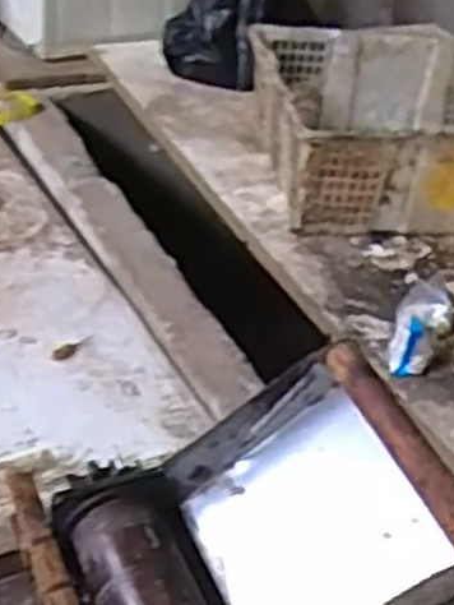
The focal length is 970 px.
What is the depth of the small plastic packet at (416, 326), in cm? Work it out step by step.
Edge pixels: (435, 275), (413, 375)
Actual span ≈ 11.9 cm
Apparent span = √((435 - 413)² + (375 - 275)²) = 102 px
Depth = focal length × actual span / apparent span = 970 × 11.9 / 102 = 113.2 cm
